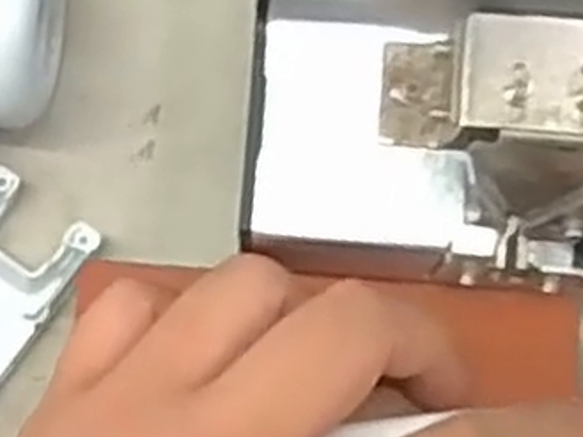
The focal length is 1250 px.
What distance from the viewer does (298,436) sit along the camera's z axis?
0.854ft

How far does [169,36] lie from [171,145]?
0.037m

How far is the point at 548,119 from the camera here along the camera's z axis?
0.888 ft

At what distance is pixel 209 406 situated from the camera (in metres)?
0.263

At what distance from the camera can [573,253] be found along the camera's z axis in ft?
0.967

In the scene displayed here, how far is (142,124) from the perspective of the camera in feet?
1.235

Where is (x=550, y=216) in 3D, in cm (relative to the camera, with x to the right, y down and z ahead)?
(5.8, 0.0, 28.7)

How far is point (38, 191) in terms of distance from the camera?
0.364m

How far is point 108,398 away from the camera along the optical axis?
0.274m

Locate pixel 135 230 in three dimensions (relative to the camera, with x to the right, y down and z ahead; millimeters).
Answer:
(-46, 4, 365)

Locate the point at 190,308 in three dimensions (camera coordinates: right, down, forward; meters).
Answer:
(-0.023, 0.021, 0.283)

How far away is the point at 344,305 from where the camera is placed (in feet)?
0.894

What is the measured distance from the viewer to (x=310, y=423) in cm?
26.3

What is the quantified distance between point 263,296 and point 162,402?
0.036 meters
